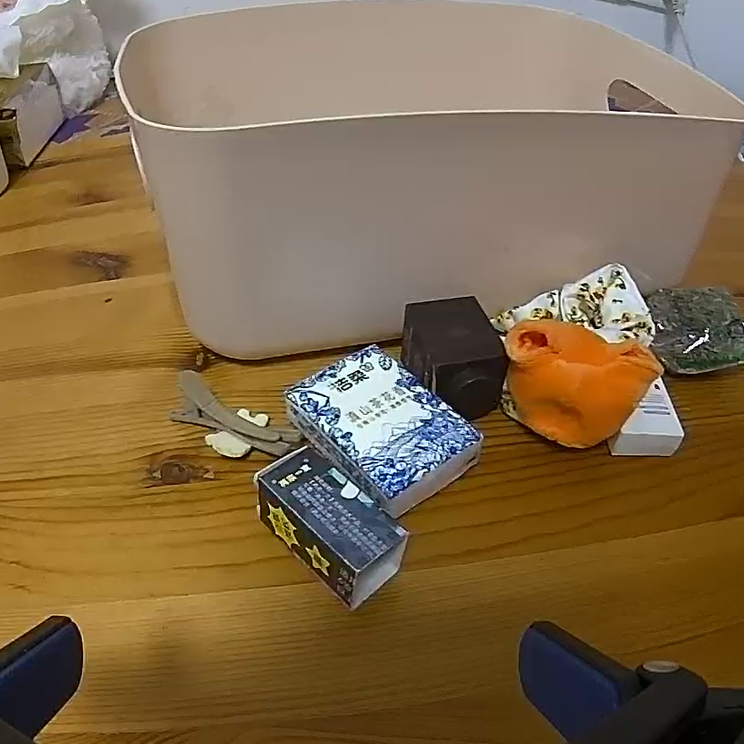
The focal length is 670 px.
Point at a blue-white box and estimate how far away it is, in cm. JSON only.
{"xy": [364, 411], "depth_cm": 24.7}
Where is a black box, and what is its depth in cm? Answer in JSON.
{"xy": [314, 508], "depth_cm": 21.9}
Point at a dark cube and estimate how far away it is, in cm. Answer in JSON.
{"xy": [453, 347], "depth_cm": 25.7}
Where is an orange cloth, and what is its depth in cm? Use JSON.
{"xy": [578, 387], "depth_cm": 23.5}
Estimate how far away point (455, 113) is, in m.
0.202
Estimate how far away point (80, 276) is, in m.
0.351
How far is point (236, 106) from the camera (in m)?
0.369
